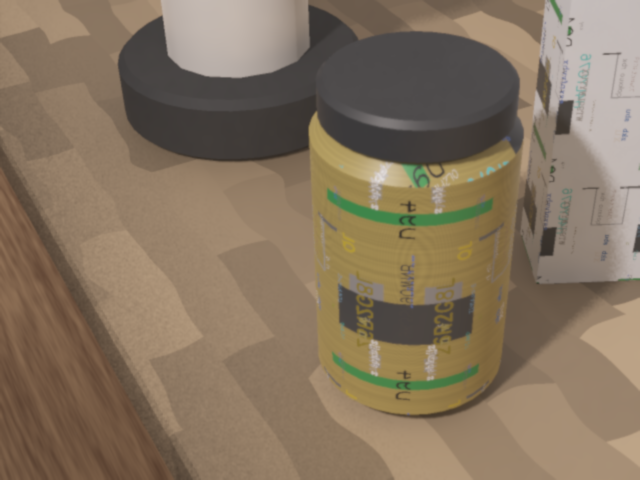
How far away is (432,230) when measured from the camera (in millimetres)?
311

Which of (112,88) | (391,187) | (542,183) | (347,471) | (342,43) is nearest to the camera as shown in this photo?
(391,187)

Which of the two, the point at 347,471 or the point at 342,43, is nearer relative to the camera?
the point at 347,471

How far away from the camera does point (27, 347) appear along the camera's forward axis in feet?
4.399

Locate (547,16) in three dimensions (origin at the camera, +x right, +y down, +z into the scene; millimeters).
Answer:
(86, -85, 384)

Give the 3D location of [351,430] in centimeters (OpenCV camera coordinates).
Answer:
(1.1, 6.8, 36.2)

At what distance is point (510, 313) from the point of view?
0.410m

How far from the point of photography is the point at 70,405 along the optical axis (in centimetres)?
125.3

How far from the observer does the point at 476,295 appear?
334mm

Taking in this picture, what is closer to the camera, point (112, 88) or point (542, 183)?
point (542, 183)

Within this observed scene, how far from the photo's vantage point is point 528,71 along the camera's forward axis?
0.576 m

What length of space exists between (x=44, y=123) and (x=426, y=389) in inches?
11.44

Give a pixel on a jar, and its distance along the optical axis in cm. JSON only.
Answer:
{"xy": [414, 217], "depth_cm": 30.8}

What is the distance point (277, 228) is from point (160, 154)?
9.1cm

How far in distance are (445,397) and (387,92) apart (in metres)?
0.114

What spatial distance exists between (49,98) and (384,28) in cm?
20.6

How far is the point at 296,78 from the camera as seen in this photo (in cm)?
50.3

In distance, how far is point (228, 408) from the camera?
1.224 feet
